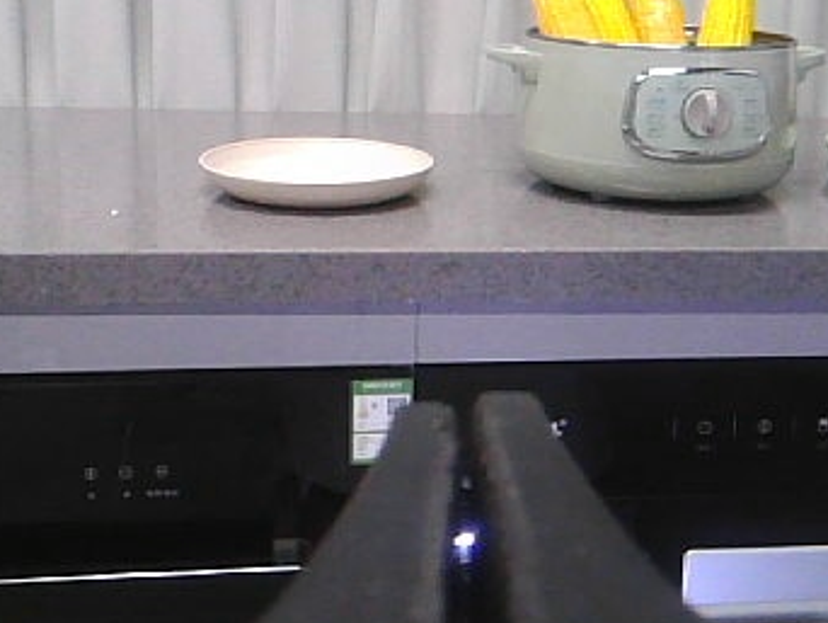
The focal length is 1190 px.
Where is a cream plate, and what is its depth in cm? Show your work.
Pixel: (284, 173)
Edge pixels: (209, 173), (427, 173)
Apparent size = 427 - 209 = 218 px
True size: about 17.2 cm
Depth = focal length * true size / apparent size = 1190 * 17.2 / 218 = 93.9 cm
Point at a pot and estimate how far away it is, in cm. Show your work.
Pixel: (640, 119)
Edge pixels: (525, 113), (794, 119)
Apparent size = sqrt((794 - 525)^2 + (119 - 113)^2) = 269 px
True size: about 21.6 cm
Depth = focal length * true size / apparent size = 1190 * 21.6 / 269 = 95.6 cm
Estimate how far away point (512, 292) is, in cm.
82.8
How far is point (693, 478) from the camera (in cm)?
87.8
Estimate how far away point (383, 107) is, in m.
1.43
